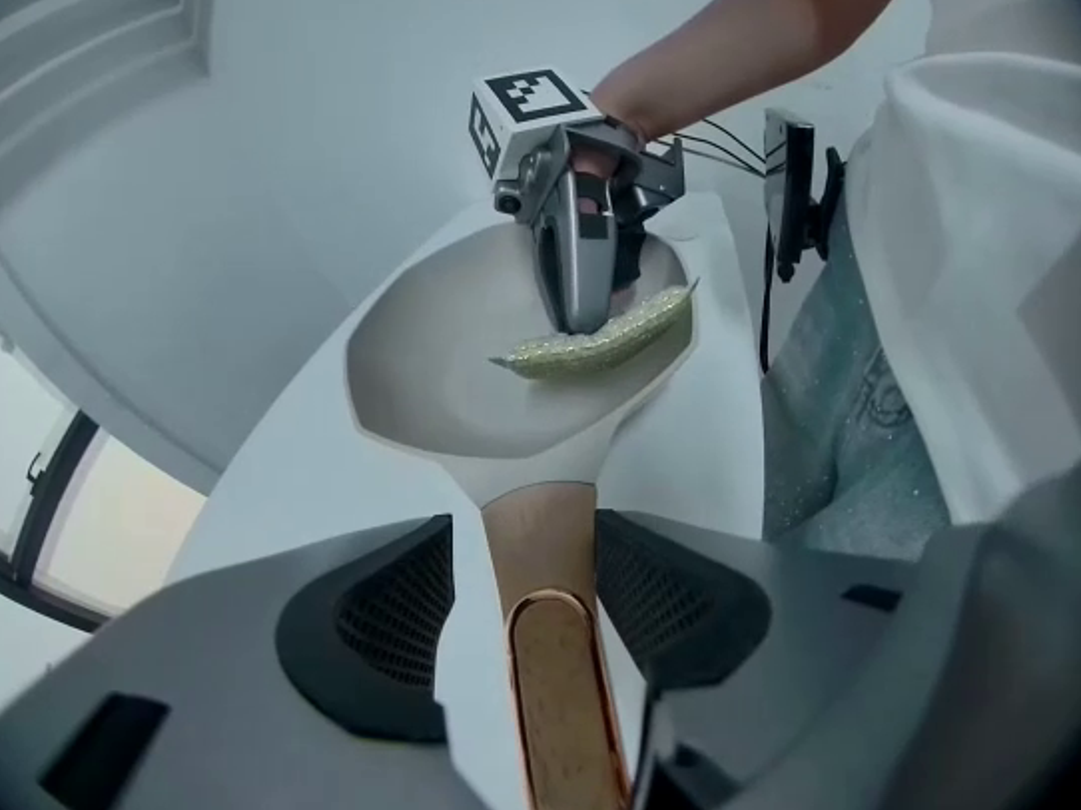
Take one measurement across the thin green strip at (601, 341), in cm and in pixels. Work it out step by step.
True size ≈ 10.4 cm
Opposite edges: (519, 373), (689, 309)
Apparent size = √((689 − 519)² + (373 − 309)²) = 182 px
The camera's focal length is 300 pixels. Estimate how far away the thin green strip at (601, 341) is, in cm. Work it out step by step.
Distance = focal length × true size ÷ apparent size = 300 × 10.4 ÷ 182 = 17.1 cm
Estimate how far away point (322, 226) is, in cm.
96.4
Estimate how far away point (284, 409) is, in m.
0.391
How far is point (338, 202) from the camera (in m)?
0.862
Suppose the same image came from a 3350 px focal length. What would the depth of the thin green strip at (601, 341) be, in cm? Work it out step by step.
Distance = focal length × true size ÷ apparent size = 3350 × 10.4 ÷ 182 = 191.4 cm
